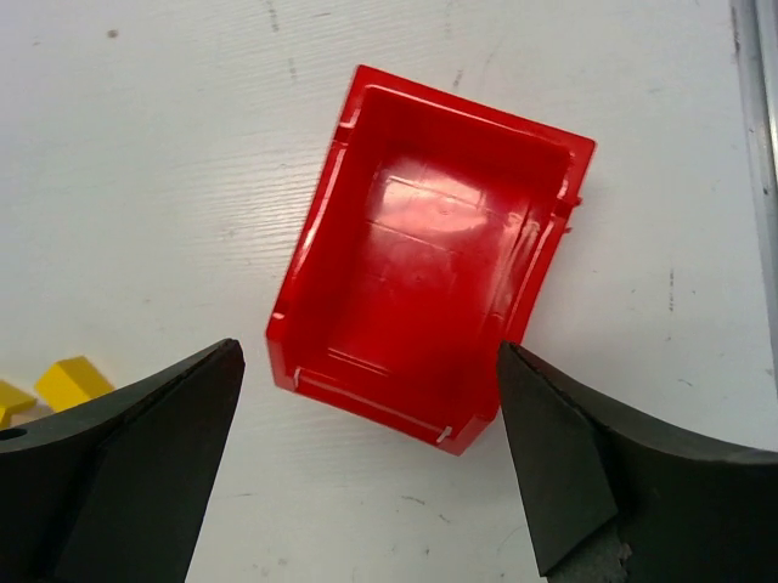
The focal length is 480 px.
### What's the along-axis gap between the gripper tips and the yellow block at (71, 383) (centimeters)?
6.9 centimeters or so.

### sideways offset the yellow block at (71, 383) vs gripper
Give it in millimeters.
Should be 202 millimeters left.

